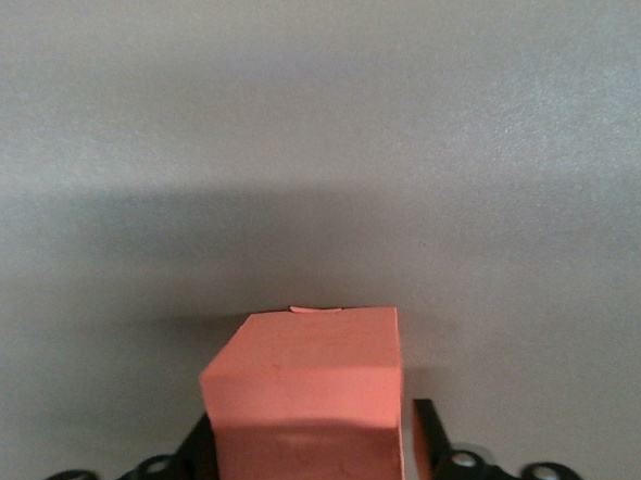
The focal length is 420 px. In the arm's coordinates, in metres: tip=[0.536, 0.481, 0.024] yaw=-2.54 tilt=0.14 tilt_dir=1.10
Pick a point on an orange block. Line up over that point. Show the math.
Orange block: at (310, 403)
Spot straight below the gripper: (322, 415)
Error right in the picture ≈ 0.003 m
Error up in the picture ≈ 0.026 m
Picture right, in the arm's axes = (cos(yaw), sin(yaw)) = (cos(-2.54), sin(-2.54)) = (-0.824, -0.566)
Picture up, in the arm's axes = (-sin(yaw), cos(yaw)) = (0.566, -0.824)
Move = error right × picture right + error up × picture up = 0.003 × (-0.824, -0.566) + 0.026 × (0.566, -0.824) = (0.012, -0.023) m
Target = tip + move = (0.536, 0.481) + (0.012, -0.023) = (0.548, 0.458) m
Length of the move = √(0.012² + (-0.023)²) = 0.026 m
Lined up before the move (within 0.02 m)? 0.026 ≥ 0.02, so no
